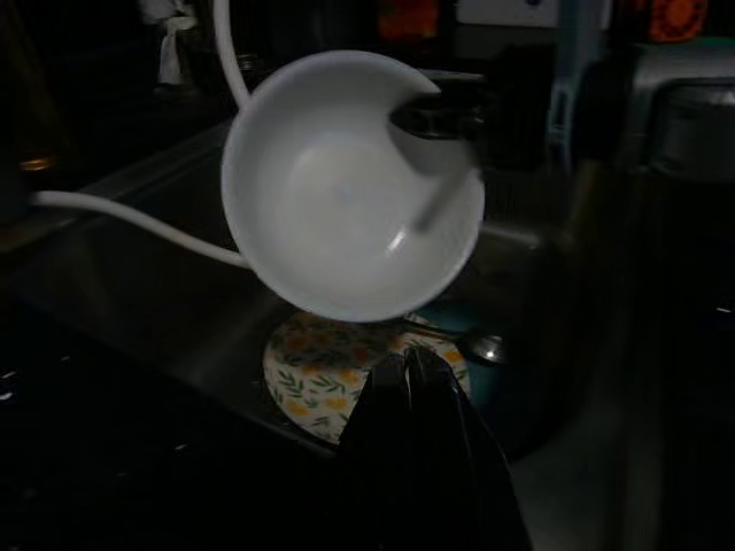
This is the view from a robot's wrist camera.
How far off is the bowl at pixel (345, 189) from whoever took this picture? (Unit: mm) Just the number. 290
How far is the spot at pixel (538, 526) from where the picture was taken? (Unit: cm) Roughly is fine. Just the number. 16
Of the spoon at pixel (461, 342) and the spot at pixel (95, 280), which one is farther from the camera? spoon at pixel (461, 342)
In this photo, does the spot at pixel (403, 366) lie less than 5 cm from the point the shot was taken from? no
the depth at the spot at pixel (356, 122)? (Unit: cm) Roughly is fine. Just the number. 28
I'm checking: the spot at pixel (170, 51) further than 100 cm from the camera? no
